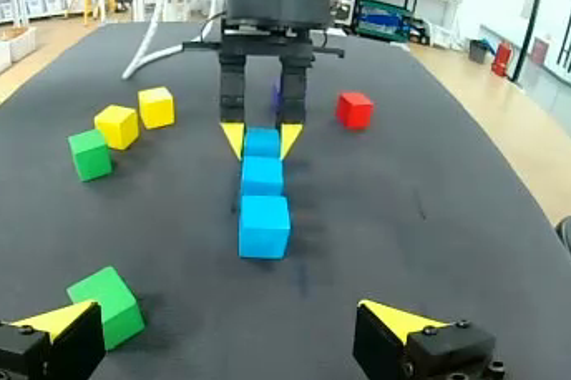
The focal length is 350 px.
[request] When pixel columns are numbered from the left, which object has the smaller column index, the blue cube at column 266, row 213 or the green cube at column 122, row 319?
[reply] the green cube
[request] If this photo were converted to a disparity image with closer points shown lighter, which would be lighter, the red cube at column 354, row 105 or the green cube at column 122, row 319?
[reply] the green cube
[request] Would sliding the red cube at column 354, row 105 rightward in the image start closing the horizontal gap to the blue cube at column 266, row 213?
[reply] no
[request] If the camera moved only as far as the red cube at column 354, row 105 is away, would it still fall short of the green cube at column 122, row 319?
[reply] no
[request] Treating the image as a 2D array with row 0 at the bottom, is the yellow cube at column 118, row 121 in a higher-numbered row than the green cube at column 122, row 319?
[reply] yes
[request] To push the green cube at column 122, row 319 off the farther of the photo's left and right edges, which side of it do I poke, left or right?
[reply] left
